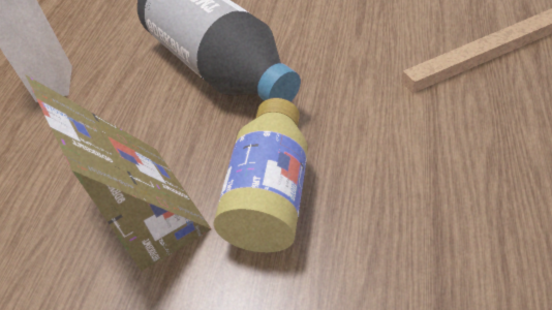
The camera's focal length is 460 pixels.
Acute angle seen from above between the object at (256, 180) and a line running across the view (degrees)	81
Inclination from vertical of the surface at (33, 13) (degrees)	0
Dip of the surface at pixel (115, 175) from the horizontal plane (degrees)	63
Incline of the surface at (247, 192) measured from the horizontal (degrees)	6
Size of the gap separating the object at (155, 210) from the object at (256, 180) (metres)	0.016
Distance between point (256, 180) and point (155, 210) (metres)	0.061
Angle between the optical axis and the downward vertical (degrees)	41
